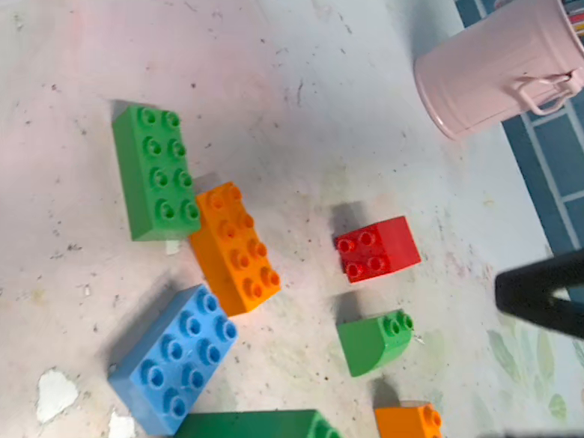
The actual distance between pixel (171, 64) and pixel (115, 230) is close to 12 cm.
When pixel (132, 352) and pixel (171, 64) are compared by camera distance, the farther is pixel (171, 64).
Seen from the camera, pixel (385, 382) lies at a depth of 38 cm.
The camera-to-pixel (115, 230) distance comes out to 24 cm.
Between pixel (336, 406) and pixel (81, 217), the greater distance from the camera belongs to pixel (336, 406).
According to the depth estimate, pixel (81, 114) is 24 cm from the camera.
